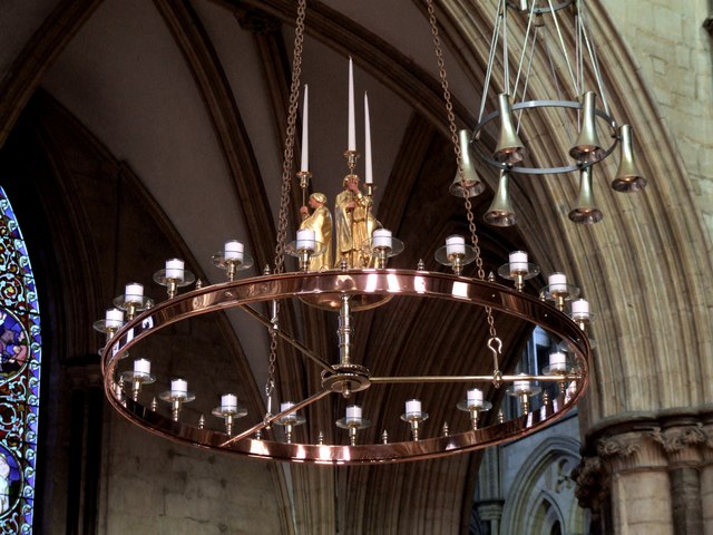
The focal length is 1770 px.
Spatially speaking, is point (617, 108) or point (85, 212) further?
point (85, 212)

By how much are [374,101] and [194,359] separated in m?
3.30

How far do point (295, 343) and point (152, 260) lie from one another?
8530mm

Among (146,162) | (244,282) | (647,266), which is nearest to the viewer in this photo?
(244,282)

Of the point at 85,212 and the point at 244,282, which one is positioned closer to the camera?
the point at 244,282

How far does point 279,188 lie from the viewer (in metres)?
16.3

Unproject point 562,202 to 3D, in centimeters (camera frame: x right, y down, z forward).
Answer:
(144, -46, 1236)

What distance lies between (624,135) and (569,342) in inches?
42.8

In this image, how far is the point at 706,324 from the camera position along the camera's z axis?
11961 millimetres

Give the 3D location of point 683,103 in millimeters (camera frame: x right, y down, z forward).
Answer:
(2368, -1190, 12812)

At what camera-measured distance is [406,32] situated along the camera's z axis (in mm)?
14234

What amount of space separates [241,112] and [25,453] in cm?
367

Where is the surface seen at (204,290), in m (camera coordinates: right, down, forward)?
(-0.74, 0.11, 8.60)

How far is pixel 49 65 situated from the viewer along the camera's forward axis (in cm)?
1537

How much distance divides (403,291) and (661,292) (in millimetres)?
4174

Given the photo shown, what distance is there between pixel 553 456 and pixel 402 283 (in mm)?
14545

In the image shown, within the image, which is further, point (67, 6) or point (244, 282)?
point (67, 6)

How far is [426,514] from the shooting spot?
703 inches

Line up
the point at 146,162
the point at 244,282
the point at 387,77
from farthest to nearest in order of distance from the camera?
the point at 146,162 > the point at 387,77 > the point at 244,282

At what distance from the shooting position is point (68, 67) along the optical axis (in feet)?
54.7

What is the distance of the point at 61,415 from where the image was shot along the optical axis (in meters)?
16.4

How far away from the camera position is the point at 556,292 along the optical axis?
9008 mm

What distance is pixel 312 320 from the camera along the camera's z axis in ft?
54.0
